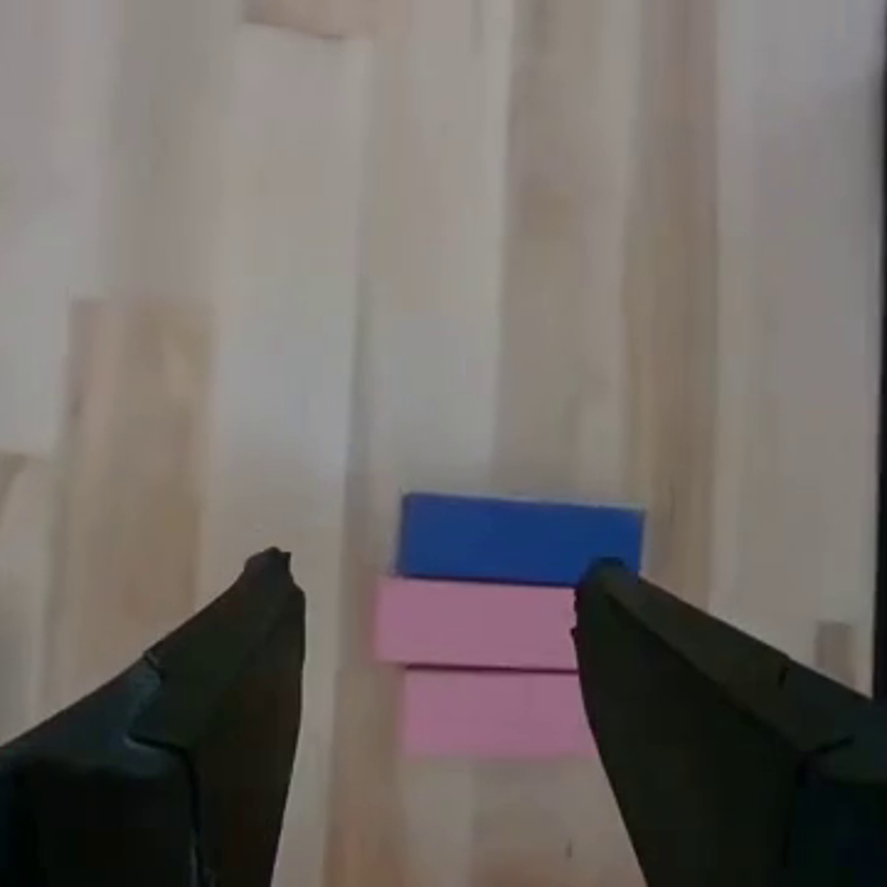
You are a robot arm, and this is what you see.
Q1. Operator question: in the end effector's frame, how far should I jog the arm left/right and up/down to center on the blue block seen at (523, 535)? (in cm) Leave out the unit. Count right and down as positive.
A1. [3.6, 5.2]

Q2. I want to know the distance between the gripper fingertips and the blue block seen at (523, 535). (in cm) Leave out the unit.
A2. 14.0

